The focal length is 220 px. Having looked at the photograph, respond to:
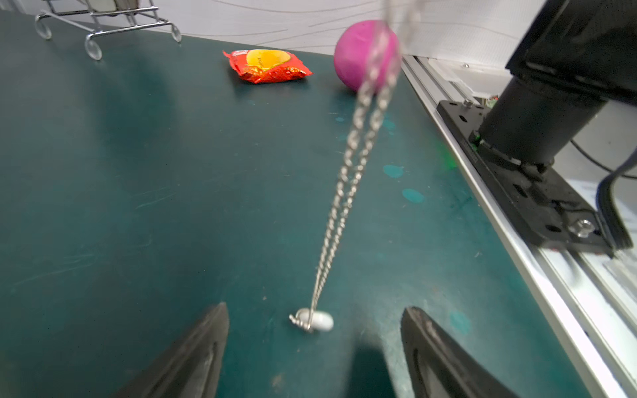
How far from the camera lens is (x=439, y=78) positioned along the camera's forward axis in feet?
1.190

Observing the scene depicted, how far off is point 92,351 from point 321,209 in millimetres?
128

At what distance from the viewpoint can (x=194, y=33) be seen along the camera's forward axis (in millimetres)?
436

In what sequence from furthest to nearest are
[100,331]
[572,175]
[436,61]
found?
[436,61] > [572,175] > [100,331]

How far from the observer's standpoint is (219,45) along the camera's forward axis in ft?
1.235

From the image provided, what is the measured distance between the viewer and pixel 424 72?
374 millimetres

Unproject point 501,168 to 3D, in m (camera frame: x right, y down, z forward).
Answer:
(0.162, -0.020, 0.195)

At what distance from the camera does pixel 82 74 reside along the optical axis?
252 mm

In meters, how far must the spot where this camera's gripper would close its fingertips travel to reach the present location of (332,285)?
0.029

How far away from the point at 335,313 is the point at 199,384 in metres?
0.062

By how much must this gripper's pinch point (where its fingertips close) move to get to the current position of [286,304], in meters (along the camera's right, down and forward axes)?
(-0.015, 0.003, 0.018)

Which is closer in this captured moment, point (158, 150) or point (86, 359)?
point (86, 359)

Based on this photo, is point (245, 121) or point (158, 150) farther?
point (245, 121)

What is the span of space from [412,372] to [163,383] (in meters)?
0.084

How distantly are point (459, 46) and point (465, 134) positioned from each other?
297 millimetres

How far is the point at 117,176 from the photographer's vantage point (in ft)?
0.516

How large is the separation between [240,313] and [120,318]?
5.3 centimetres

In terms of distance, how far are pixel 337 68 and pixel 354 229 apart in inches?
7.86

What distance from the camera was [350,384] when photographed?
0.095m

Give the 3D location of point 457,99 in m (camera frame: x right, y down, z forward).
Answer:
(0.197, -0.124, 0.311)

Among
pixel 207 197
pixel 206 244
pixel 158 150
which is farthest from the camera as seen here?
pixel 158 150

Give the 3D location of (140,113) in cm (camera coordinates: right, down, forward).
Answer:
(-16.7, -7.1, 21.3)

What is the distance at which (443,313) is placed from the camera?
0.119 meters

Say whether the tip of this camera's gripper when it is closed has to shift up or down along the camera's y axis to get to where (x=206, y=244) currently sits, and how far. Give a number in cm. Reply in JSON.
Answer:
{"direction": "up", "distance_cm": 2.2}

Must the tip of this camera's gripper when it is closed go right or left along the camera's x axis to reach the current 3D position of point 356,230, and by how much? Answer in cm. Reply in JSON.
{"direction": "right", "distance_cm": 2.7}

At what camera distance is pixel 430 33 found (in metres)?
0.408

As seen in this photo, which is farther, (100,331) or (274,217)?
(274,217)
